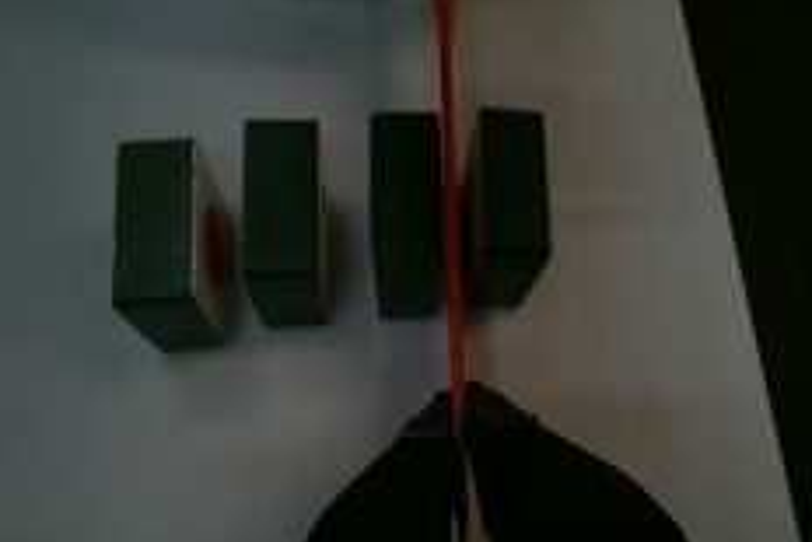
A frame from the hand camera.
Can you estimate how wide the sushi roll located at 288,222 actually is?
Probably around 2.0 cm.
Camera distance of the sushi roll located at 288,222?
About 13.7 cm from the camera.
